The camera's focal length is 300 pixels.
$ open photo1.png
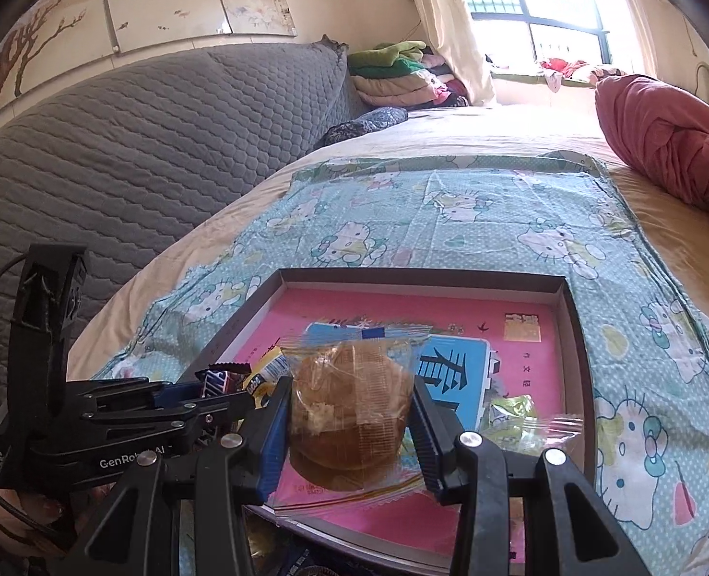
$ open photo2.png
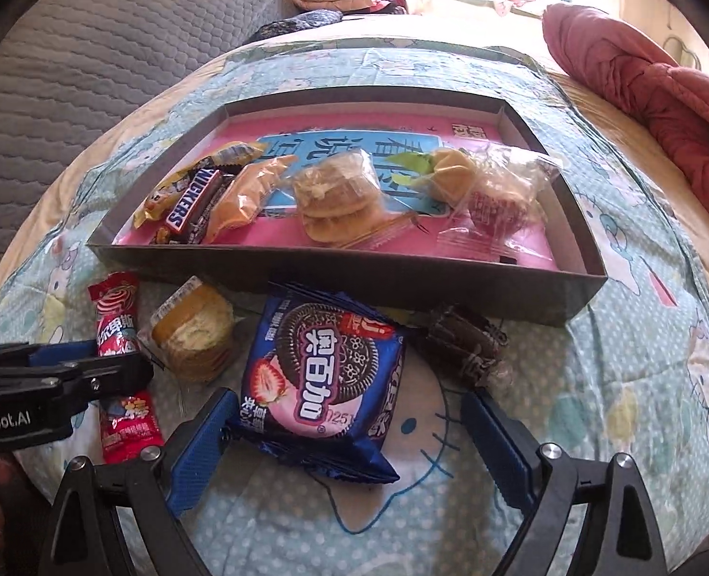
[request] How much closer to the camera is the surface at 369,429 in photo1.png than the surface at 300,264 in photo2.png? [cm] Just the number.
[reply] 3.1
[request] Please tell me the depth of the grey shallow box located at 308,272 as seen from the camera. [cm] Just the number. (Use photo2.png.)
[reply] 11.9
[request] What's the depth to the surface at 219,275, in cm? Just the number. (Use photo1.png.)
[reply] 42.6
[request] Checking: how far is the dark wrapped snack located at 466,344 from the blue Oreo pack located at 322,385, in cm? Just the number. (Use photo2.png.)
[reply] 5.4
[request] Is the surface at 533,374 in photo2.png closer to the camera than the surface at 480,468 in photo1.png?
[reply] nope
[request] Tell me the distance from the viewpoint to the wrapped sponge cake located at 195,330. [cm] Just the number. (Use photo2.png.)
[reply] 10.4
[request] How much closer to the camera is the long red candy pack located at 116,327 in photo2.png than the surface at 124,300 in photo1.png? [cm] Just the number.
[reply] 32.7
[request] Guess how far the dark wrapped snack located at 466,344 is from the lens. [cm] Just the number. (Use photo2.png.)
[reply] 10.2
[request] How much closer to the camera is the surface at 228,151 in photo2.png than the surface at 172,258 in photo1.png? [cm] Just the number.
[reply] 33.3
